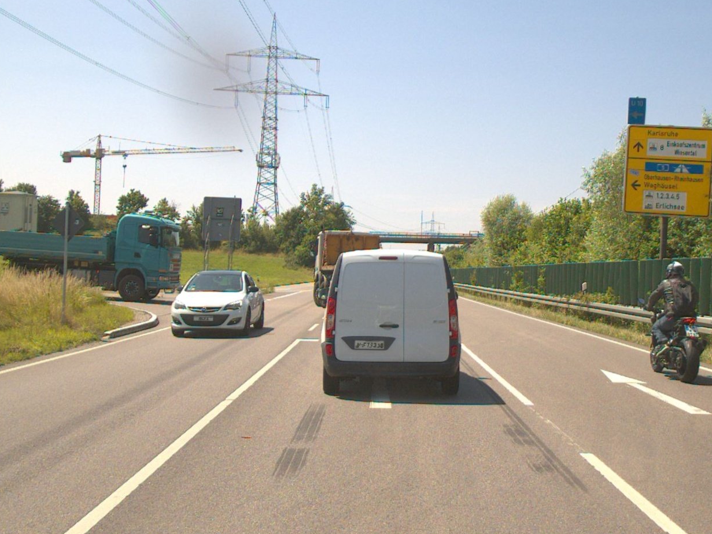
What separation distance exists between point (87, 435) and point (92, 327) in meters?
12.9

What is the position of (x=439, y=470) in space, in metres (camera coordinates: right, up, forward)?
(0.66, -1.52, 7.33)

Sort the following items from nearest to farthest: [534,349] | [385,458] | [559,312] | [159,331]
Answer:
[385,458] < [534,349] < [159,331] < [559,312]

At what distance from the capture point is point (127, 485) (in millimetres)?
6701

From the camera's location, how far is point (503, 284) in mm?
50778

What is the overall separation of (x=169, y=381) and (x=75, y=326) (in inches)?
336

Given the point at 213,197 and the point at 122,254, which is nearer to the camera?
the point at 122,254

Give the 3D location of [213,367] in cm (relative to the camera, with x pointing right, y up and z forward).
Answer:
(-225, -152, 1482)

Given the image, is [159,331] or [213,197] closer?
[159,331]

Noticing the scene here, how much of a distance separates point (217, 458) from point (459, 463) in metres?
1.97

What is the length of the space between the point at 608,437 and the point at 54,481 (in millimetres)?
4961

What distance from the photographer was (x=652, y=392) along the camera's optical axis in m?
12.1

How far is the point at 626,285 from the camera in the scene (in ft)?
84.9

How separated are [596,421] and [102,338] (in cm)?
1309

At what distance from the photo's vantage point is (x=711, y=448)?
8.23 metres

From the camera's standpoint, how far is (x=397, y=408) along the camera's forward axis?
1067cm

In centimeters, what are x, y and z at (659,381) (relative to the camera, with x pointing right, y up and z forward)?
(442, -160, 1348)

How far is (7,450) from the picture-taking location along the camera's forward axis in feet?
26.3

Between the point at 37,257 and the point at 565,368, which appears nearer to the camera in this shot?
the point at 565,368

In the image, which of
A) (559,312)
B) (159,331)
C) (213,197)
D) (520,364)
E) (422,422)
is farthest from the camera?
(213,197)

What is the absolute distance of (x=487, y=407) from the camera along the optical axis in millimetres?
10819

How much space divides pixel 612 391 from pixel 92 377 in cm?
721

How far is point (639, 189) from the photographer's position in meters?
27.2
